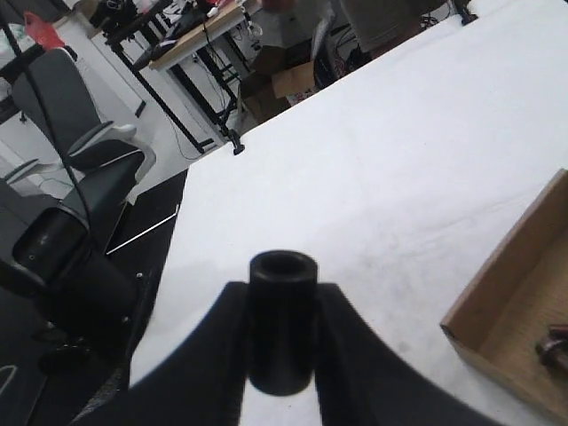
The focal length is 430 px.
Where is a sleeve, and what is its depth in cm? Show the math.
Location: (282, 324)
Edges: (271, 395), (289, 250)
Size in pixels = √((289 − 271)² + (395 − 250)²) = 146 px
True size ≈ 3.6 cm
Depth = focal length × true size / size in pixels = 430 × 3.6 / 146 = 10.6 cm
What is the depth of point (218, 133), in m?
2.132
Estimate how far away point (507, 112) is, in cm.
45.8
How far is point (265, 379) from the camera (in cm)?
11.0
